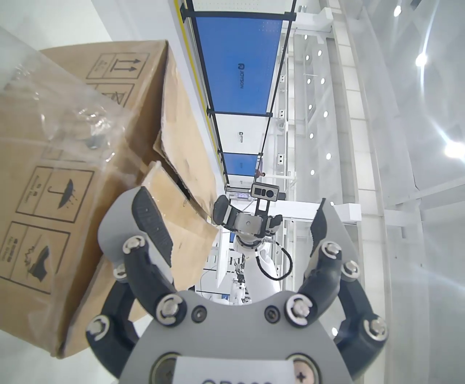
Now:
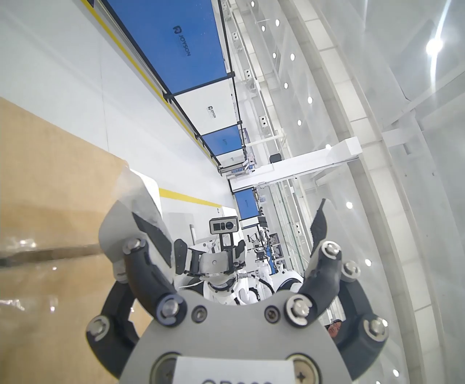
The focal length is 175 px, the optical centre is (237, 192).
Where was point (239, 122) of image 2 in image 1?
[261, 153]
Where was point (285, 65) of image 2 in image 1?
[316, 119]
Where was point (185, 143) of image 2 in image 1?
[208, 154]
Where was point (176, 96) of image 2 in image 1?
[216, 114]
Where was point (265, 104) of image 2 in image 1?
[287, 145]
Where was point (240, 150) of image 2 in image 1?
[251, 177]
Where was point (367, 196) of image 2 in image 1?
hidden
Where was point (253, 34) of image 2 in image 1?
[298, 82]
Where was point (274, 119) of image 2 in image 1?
[290, 161]
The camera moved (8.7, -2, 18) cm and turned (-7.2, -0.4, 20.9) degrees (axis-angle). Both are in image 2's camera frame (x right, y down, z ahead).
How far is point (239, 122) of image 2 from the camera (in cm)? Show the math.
Match in image 1: (261, 153)
Lens distortion: small
Corrected for the turn = (261, 153) rotated by (7.2, 0.4, -20.9) degrees = (243, 123)
Parallax in x = 243 - 239 = 4 px, too small to triangulate
Estimated depth ≈ 397.7 cm
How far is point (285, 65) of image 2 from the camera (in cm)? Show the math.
Match in image 1: (316, 119)
Lens distortion: small
Corrected for the turn = (316, 119) rotated by (7.2, 0.4, -20.9) degrees = (286, 66)
Parallax in x = 286 - 285 = 1 px, too small to triangulate
Estimated depth ≈ 770.8 cm
